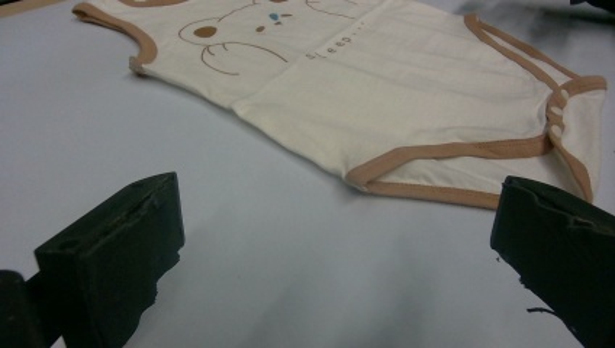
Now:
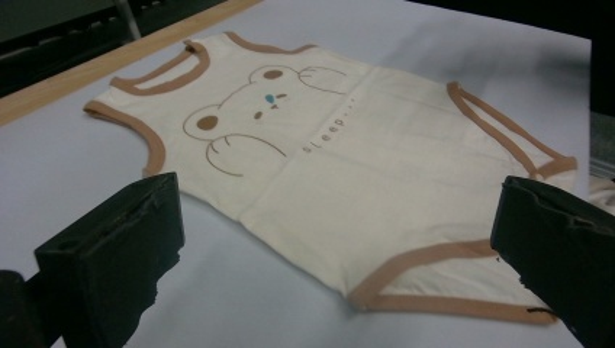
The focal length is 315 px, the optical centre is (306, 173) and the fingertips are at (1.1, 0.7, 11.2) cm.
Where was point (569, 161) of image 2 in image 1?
[597, 80]
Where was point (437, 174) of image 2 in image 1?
[451, 86]
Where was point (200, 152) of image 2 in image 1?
[195, 54]
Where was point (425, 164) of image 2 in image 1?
[438, 77]
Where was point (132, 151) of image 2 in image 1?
[122, 49]
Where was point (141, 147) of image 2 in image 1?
[131, 46]
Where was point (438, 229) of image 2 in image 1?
[451, 130]
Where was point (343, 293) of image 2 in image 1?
[342, 172]
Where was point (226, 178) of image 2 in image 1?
[221, 75]
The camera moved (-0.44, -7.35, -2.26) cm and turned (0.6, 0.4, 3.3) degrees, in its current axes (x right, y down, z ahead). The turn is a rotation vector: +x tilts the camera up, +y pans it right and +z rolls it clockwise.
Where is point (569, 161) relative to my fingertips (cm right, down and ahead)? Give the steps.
Same point in image 1: (597, 80)
Lens distortion: small
Without the rotation = (597, 80) rotated by (-0.6, -0.4, -3.3) degrees = (586, 68)
Parallax in y = 68 - 161 = -93 px
Pixels from centre = 68 - 173 = -105 px
Depth = (focal length · move down - pixels from centre · move ahead) / parallax = (315 · (-7.35) - (-105) · (-2.26)) / (-93) = (-2315.25 - 237.3) / (-93) = -2552.55 / (-93) = 27.4 cm
Right of the camera ≈ 23.2 cm
Down from the camera ≈ -1.1 cm
From the fingertips = (right, down, depth) - fingertips = (23.2, -1.1, 27.4) - (1.1, 0.7, 11.2) = (22.1, -1.8, 16.2) cm
Between the fingers? no
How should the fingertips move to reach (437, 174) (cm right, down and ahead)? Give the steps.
Same point in image 1: (451, 86)
Lens distortion: small
Without the rotation = (451, 86) rotated by (-0.6, -0.4, -3.3) degrees = (443, 82)
Parallax in y = 82 - 174 = -92 px
Pixels from centre = 82 - 173 = -91 px
Depth = (focal length · move down - pixels from centre · move ahead) / parallax = (315 · (-7.35) - (-91) · (-2.26)) / (-92) = (-2315.25 - 205.66) / (-92) = -2520.91 / (-92) = 27.4 cm
Right of the camera = (x - centre x) · depth / focal length = (437 - 306) · 27.4 / 315 = 11.4 cm
Down from the camera = (y - centre y) · depth / focal length = (174 - 173) · 27.4 / 315 = 0.1 cm
From the fingertips = (right, down, depth) - fingertips = (11.4, 0.1, 27.4) - (1.1, 0.7, 11.2) = (10.3, -0.6, 16.2) cm
Between the fingers? no
